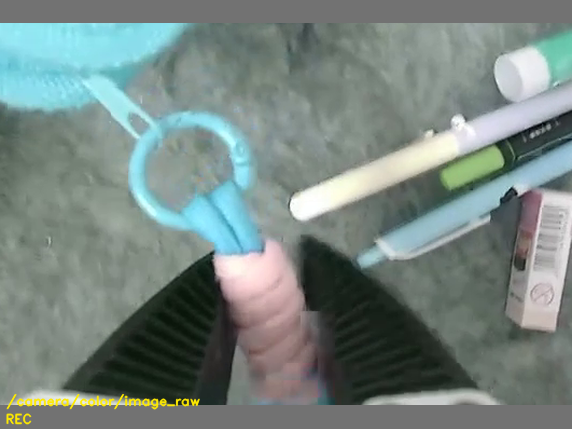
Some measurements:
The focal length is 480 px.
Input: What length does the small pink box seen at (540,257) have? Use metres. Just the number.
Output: 0.059
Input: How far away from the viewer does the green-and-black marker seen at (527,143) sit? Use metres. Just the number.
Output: 0.202
